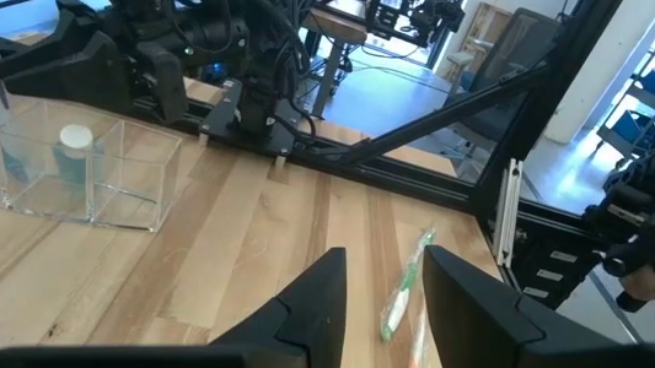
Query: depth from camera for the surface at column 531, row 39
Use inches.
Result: Roughly 94.8 in
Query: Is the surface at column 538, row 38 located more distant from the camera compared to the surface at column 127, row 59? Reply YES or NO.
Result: YES
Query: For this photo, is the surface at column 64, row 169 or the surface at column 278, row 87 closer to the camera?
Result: The surface at column 64, row 169
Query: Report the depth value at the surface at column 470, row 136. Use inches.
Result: Roughly 95.4 in
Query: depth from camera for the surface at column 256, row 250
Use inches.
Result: Roughly 16.1 in
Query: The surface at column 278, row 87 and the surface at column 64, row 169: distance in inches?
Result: Roughly 10.0 in
